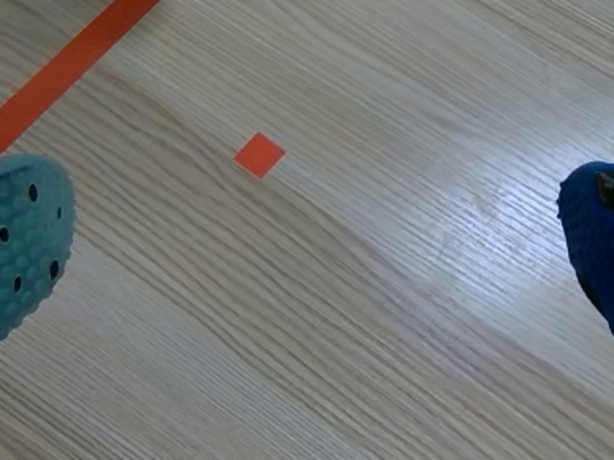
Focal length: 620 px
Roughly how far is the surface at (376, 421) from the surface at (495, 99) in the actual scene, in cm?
About 18.5 centimeters, straight-line.
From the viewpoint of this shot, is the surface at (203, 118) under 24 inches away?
Yes
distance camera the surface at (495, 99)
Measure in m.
Close to 0.342 meters.
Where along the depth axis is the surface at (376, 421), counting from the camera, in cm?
The surface at (376, 421) sits about 29.6 centimeters away.
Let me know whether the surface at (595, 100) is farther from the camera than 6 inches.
Yes
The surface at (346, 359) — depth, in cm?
It's 30.4 centimeters away.
